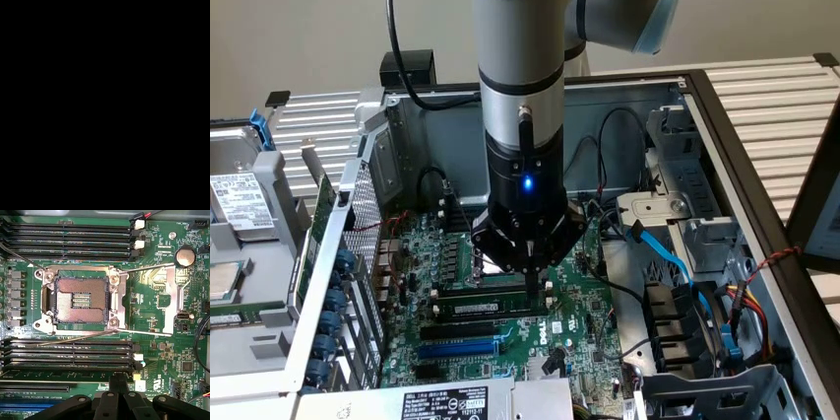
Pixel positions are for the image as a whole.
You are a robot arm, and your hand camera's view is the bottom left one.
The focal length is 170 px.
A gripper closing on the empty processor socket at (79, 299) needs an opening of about 2.3in.
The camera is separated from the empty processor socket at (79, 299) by 7.5in.
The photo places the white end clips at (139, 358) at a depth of 6.9in.
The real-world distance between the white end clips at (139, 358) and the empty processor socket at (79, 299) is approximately 3.5in.
